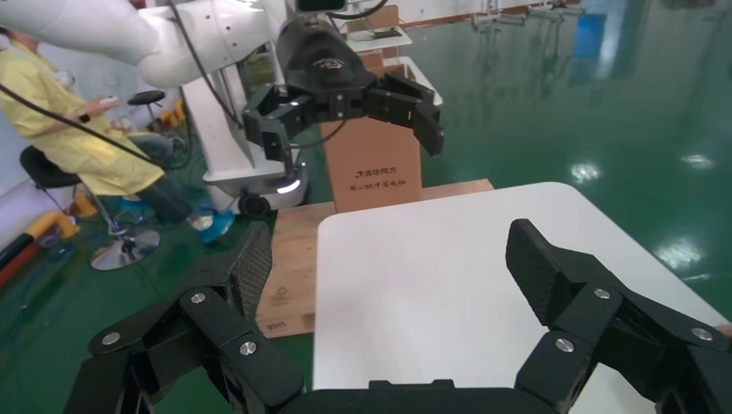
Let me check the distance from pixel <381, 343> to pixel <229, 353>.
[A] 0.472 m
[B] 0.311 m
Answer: [A] 0.472 m
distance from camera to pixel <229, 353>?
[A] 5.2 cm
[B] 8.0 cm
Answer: [B] 8.0 cm
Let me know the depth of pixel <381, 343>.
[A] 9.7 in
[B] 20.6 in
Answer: [B] 20.6 in
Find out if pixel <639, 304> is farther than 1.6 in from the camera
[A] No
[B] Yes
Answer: [B] Yes
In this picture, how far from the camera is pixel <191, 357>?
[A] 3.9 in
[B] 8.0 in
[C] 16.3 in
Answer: [A] 3.9 in
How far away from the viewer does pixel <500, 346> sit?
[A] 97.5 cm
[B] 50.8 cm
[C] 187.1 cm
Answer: [B] 50.8 cm
